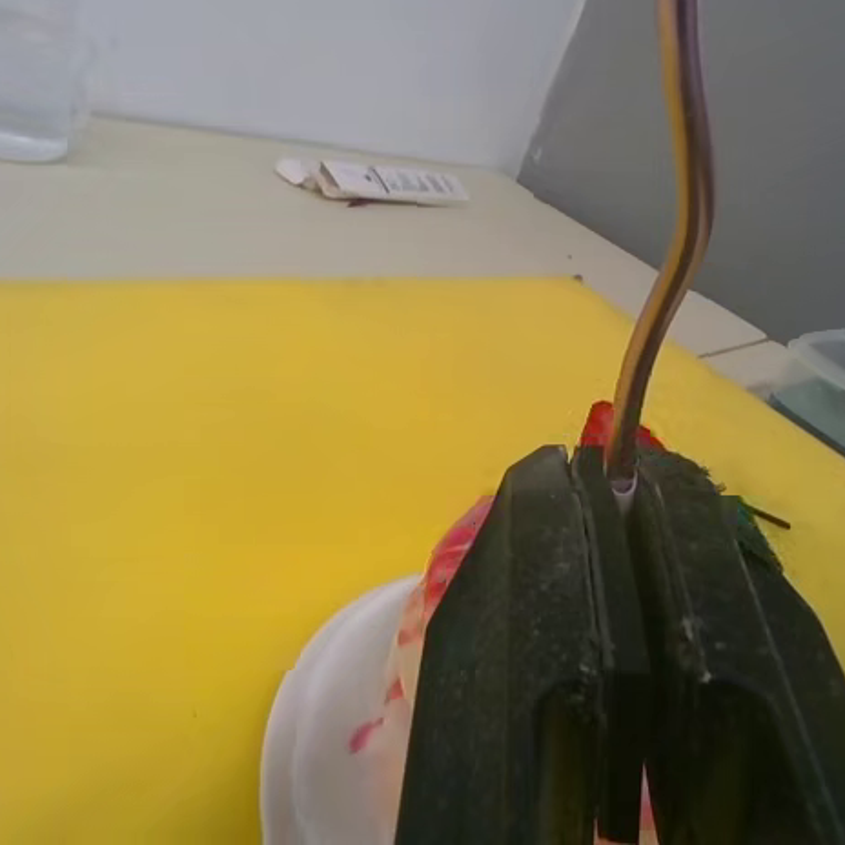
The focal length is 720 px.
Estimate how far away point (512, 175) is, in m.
0.889
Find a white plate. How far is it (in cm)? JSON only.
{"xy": [312, 782], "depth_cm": 14.2}
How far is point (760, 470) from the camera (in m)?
0.383
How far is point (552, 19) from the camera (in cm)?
78.4
